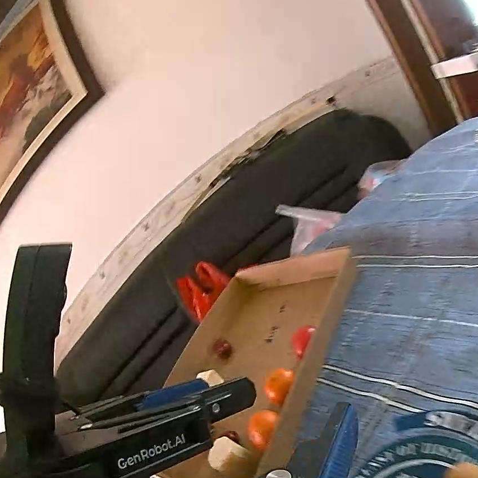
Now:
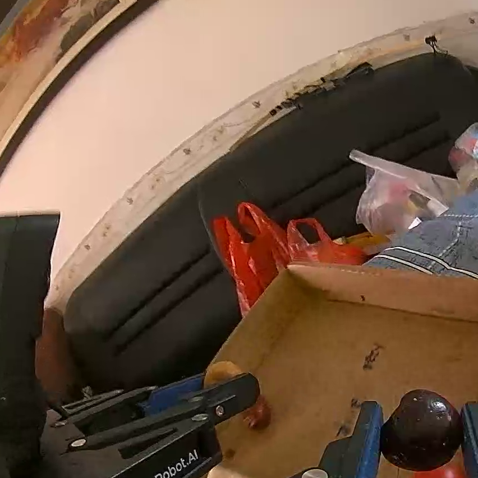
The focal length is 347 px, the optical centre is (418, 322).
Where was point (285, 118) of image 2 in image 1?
[222, 188]
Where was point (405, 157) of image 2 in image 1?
[324, 204]
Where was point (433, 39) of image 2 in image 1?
[334, 99]
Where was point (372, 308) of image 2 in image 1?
[285, 286]
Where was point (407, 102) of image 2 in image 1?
[319, 158]
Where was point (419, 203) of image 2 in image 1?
hidden
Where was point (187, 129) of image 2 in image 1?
[142, 208]
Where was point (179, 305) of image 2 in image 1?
[157, 359]
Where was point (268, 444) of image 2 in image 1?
[231, 363]
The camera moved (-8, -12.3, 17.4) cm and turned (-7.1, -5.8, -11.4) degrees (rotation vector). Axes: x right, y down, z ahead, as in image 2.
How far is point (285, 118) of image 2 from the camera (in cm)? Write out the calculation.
In image 1: (222, 188)
Lens distortion: too large to triangulate
Depth: about 90.8 cm
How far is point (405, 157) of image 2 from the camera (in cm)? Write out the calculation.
In image 1: (324, 204)
Lens distortion: too large to triangulate
Depth: about 97.4 cm
